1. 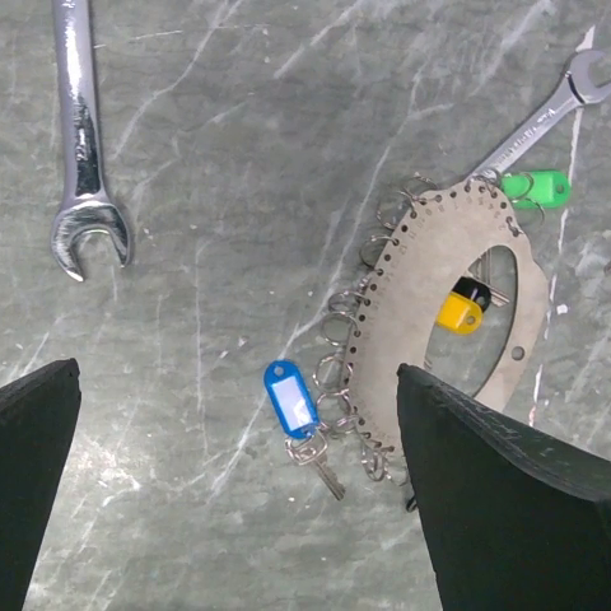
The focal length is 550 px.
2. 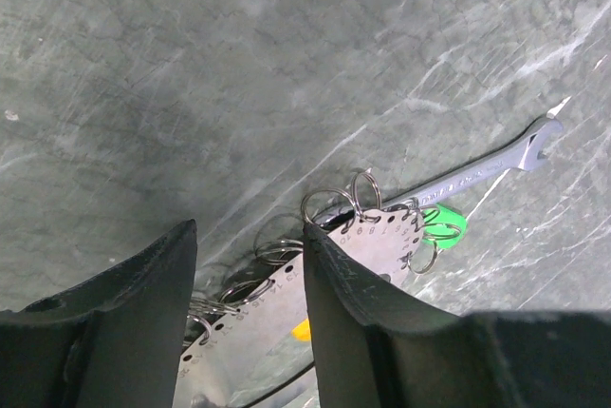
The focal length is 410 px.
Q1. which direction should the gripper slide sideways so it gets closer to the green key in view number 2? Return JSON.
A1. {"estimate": "right"}

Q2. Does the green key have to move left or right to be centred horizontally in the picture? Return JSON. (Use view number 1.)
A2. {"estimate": "left"}

